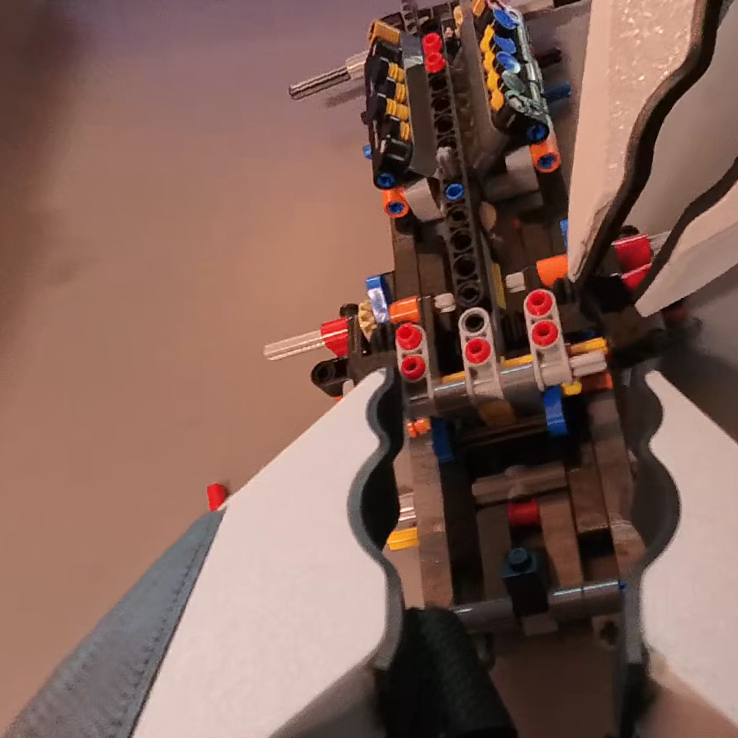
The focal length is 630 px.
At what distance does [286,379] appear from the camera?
0.705 feet

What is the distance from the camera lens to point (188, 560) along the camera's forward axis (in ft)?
0.292

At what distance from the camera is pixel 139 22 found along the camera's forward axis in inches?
13.90

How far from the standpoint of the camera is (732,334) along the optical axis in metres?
0.149

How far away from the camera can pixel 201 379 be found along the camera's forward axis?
0.233 m

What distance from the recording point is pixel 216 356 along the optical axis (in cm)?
23.4

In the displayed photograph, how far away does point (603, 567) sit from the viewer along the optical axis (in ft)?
0.435

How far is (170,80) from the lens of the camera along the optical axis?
319 mm

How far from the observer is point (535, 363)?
0.133 meters
